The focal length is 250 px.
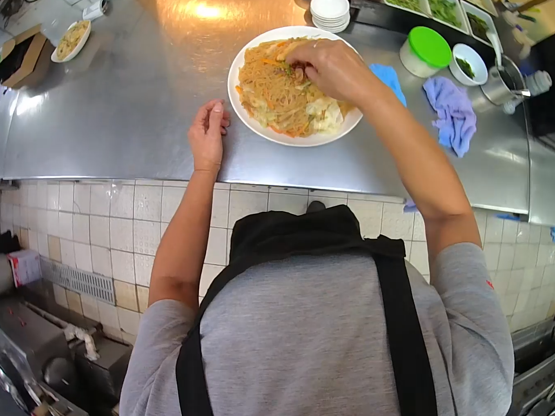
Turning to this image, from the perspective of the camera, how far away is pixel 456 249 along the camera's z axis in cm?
22.3

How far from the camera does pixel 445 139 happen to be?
42.6cm

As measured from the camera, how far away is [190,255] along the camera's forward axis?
35.1 centimetres

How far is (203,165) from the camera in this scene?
39.9 centimetres

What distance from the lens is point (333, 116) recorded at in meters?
0.400

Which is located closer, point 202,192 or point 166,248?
point 166,248

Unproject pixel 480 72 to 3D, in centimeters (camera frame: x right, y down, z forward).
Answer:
(48.6, -33.9, 39.1)

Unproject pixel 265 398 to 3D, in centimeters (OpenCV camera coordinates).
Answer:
(-1.0, 13.3, 13.9)

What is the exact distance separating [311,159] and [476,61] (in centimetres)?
50.5

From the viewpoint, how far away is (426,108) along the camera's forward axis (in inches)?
17.27

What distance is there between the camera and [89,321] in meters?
1.376

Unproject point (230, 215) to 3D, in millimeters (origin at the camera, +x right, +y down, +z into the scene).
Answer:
(-251, 41, 1315)

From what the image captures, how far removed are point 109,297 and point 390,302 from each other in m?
1.817

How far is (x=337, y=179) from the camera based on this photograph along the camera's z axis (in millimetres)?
483

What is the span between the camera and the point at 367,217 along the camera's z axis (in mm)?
1261

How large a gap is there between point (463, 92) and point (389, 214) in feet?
2.986

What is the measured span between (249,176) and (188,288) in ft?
0.755

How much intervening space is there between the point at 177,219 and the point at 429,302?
0.350 m

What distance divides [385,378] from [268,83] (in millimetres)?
421
